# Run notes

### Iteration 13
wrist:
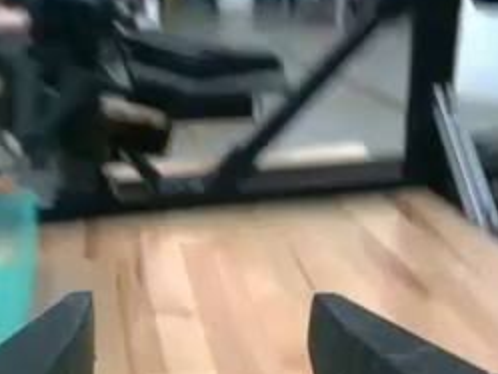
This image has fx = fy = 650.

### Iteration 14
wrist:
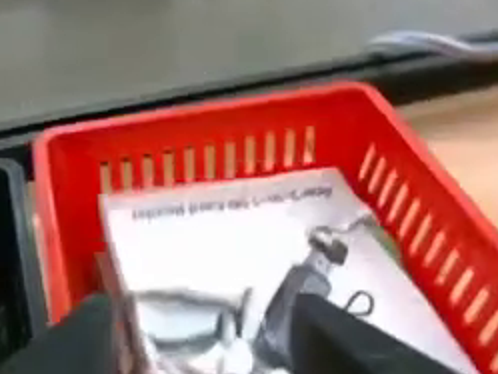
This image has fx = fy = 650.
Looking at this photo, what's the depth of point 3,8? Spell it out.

Two hundred thirteen centimetres

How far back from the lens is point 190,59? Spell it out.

One hundred ninety centimetres

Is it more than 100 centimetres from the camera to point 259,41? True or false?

True

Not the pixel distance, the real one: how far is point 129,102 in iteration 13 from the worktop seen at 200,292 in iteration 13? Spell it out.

Sixteen centimetres

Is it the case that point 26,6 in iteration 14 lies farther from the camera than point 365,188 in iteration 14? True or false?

True

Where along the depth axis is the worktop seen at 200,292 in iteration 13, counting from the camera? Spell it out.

Fifty-two centimetres

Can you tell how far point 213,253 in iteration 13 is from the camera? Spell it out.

Fifty-nine centimetres

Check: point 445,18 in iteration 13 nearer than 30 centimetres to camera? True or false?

False

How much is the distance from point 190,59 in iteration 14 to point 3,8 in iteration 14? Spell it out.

Seventy-five centimetres

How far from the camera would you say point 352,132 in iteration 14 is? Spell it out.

Twenty-three centimetres

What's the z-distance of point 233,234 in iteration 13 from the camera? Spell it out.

Sixty-two centimetres

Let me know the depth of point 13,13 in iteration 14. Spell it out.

Two hundred eleven centimetres

